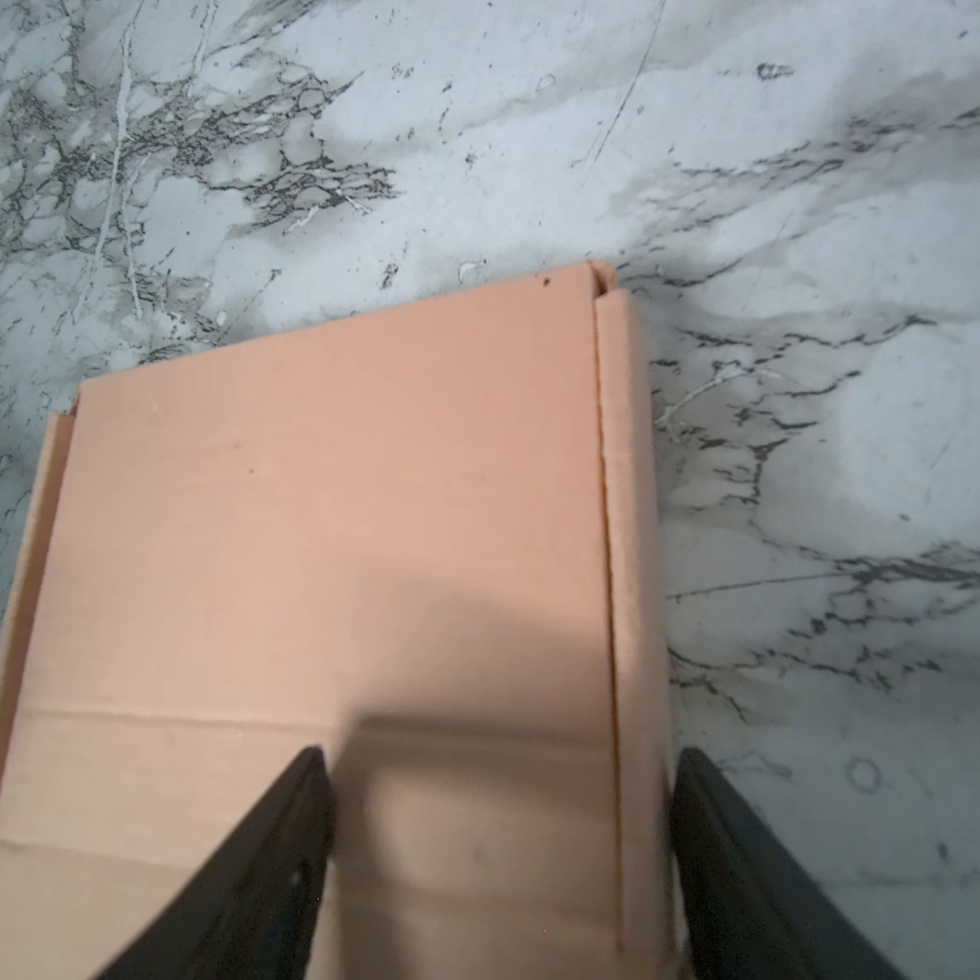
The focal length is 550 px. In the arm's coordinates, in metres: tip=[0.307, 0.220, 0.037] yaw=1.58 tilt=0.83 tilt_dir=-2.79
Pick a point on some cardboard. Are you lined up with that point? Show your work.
Cardboard: pixel (341, 536)
Spot straight below the gripper: (512, 788)
Error right in the picture ~ -0.034 m
Error up in the picture ~ 0.041 m
Picture right, in the arm's axes = (cos(yaw), sin(yaw)) = (cos(1.58), sin(1.58)) = (-0.009, 1.000)
Picture up, in the arm's axes = (-sin(yaw), cos(yaw)) = (-1.000, -0.009)
Move = error right * picture right + error up * picture up = -0.034 * (-0.009, 1.000) + 0.041 * (-1.000, -0.009) = (-0.041, -0.034) m
Goal = tip + move = (0.307, 0.220) + (-0.041, -0.034) = (0.266, 0.186) m
Length of the move = sqrt((-0.041)**2 + (-0.034)**2) = 0.053 m
Lined up (within 0.02 m)? 0.053 >= 0.02, so no
